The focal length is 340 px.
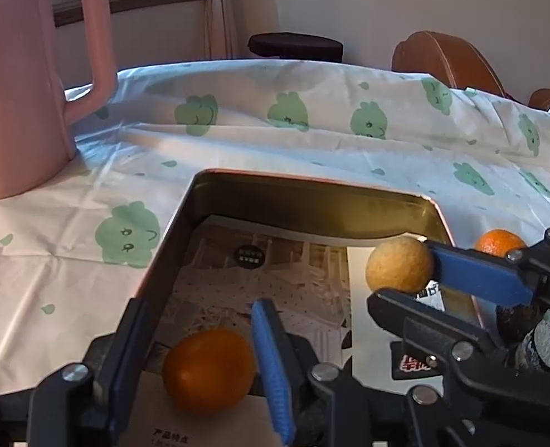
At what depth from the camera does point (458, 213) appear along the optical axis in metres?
0.264

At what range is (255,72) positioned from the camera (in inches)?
13.91

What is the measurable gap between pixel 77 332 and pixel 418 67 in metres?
1.786

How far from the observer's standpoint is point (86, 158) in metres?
0.291

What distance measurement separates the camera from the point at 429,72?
133.6 centimetres

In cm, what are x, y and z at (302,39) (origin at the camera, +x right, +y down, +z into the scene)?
(22.9, -116.1, 195.3)

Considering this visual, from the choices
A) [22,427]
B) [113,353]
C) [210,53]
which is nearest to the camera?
[22,427]

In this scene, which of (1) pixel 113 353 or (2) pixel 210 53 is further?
(2) pixel 210 53

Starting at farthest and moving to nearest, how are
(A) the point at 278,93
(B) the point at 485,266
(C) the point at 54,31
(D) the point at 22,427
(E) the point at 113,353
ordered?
(A) the point at 278,93 → (C) the point at 54,31 → (B) the point at 485,266 → (E) the point at 113,353 → (D) the point at 22,427

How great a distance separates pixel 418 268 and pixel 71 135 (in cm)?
31.6

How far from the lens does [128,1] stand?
4.048ft

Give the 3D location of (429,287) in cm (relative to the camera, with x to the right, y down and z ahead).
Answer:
(9.2, 3.7, 18.4)

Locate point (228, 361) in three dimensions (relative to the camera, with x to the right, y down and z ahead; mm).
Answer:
(-16, 52, 120)

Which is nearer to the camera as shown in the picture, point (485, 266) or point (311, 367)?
point (311, 367)

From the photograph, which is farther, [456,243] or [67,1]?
[67,1]

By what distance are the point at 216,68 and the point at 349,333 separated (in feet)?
1.017

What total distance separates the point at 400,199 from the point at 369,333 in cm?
8.1

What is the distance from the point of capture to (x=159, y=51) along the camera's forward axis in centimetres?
158.8

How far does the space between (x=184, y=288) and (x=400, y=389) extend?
4.99 inches

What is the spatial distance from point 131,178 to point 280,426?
240 millimetres

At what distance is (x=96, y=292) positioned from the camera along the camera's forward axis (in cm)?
16.9

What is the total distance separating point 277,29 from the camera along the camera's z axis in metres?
2.231

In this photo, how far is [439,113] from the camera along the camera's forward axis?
37.6 cm
